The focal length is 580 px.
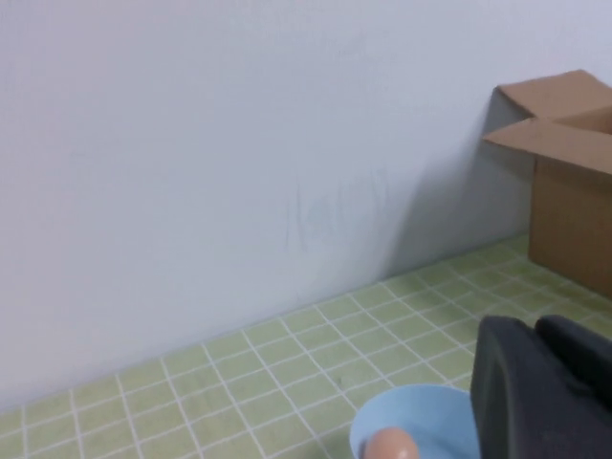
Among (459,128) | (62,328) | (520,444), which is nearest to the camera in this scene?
(520,444)

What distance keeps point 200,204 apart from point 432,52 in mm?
318

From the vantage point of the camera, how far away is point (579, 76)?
2.566 feet

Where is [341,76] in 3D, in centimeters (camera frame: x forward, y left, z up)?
(63.0, -3.7, 17.1)

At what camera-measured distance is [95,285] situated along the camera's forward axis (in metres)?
0.58

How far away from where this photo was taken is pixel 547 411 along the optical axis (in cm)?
7.9

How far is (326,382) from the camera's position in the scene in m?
0.58

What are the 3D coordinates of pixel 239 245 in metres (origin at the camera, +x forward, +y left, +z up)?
(0.645, 0.076, -0.011)

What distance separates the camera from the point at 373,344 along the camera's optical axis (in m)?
0.64

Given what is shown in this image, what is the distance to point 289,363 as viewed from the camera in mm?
618

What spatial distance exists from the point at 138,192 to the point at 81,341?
16.7 centimetres

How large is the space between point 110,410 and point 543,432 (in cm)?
57.2

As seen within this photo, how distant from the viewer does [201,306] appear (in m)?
0.65

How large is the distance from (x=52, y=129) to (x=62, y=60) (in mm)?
60

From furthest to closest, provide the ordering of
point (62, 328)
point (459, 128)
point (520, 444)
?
point (459, 128)
point (62, 328)
point (520, 444)

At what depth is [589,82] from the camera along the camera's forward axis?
0.77 meters

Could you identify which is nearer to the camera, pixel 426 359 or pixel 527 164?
pixel 426 359

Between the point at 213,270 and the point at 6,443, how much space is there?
0.26m

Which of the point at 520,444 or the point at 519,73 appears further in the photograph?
the point at 519,73

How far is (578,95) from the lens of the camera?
74.6cm

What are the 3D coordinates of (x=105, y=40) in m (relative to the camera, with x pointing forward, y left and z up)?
(0.511, 0.176, 0.170)

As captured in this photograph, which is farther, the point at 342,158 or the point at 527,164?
the point at 527,164

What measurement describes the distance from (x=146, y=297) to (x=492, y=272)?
1.423 ft
